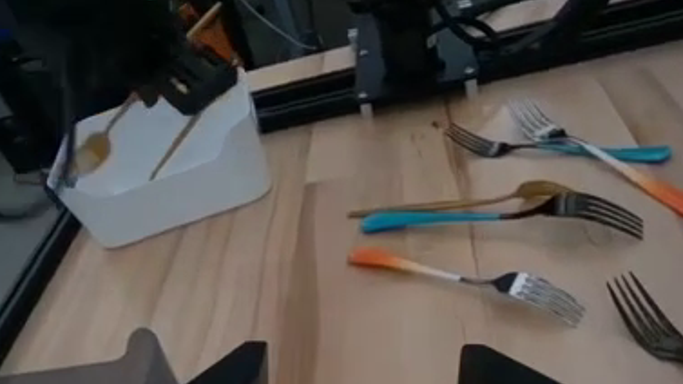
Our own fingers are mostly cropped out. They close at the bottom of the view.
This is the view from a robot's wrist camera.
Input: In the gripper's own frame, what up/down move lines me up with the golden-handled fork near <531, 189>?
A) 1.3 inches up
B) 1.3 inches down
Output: B) 1.3 inches down
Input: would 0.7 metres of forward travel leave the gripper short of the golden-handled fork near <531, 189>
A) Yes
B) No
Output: B) No
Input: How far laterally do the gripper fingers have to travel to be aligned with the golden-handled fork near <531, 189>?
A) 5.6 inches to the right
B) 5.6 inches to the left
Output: A) 5.6 inches to the right
